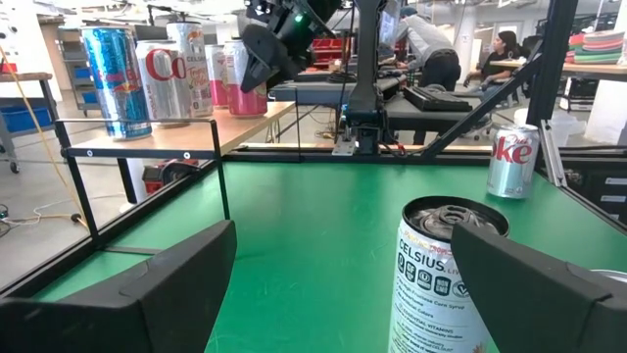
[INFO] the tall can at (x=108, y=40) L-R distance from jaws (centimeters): left 25.3
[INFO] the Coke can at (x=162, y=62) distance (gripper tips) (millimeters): 443
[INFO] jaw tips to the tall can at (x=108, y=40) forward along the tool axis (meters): 0.300
